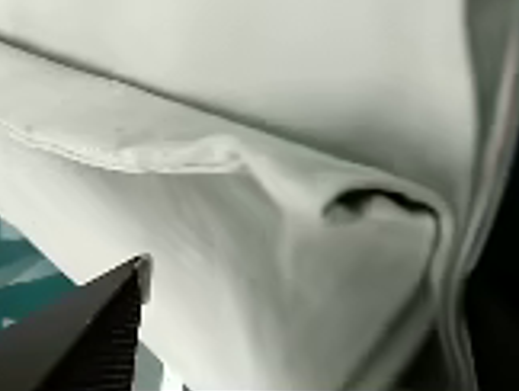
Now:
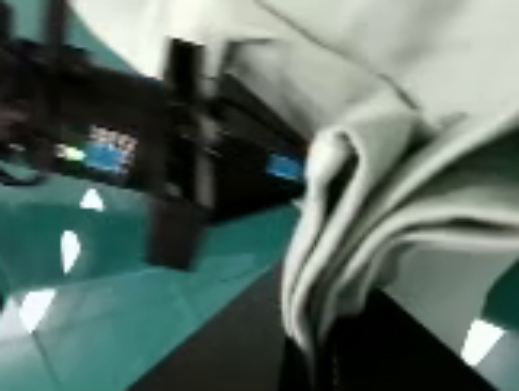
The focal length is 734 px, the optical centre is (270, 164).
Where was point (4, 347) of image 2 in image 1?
out of view
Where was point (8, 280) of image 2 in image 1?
out of view
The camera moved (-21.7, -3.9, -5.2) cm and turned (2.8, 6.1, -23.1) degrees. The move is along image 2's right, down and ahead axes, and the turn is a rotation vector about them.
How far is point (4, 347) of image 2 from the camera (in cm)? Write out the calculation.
In image 1: out of view, so can't triangulate
Estimated depth: about 61.4 cm
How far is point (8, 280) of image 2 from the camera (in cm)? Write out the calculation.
In image 1: out of view, so can't triangulate
Estimated depth: about 61.6 cm
